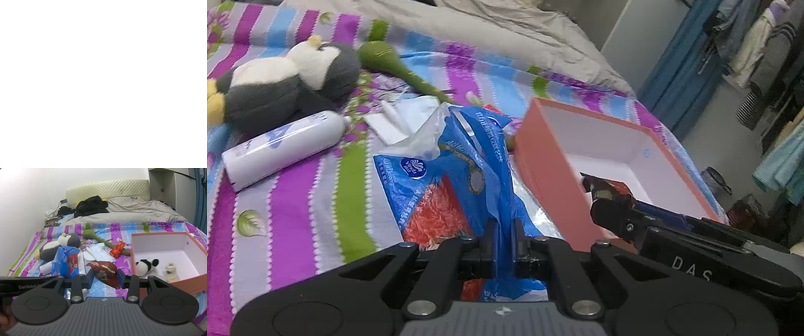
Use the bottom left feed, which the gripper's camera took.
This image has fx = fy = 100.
The distance from the camera to the small panda plush at column 146, row 264 is 354 mm.
The camera sees the small cream plush at column 171, row 270 at a depth of 334 mm.
The 3D distance between the small red packet at column 117, row 249 and the green plush stick at column 101, row 240 comes to 158 mm.
